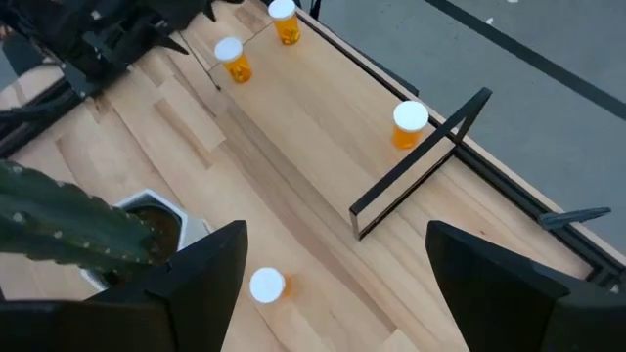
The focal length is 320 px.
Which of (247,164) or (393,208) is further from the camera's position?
(247,164)

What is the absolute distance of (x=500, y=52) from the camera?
4.996ft

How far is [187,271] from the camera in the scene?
69 millimetres

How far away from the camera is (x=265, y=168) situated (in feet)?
1.811

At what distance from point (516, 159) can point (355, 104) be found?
3.807 ft

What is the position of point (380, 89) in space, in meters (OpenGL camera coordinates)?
(0.115, 0.145, -0.519)

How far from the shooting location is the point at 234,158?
569 mm

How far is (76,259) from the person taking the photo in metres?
0.283

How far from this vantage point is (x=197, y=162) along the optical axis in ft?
1.896

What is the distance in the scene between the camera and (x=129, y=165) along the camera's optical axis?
1.969 feet

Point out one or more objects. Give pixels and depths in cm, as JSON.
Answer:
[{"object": "shelf", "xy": [293, 116], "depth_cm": 52.7}]

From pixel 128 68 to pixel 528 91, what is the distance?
1.594 metres

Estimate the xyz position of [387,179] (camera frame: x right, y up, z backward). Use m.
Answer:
(0.080, -0.001, -0.326)

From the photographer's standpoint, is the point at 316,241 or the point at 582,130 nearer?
the point at 316,241

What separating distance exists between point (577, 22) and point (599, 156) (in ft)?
2.313

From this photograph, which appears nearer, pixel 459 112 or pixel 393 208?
pixel 459 112

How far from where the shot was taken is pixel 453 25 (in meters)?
1.609

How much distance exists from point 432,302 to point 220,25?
0.671 meters
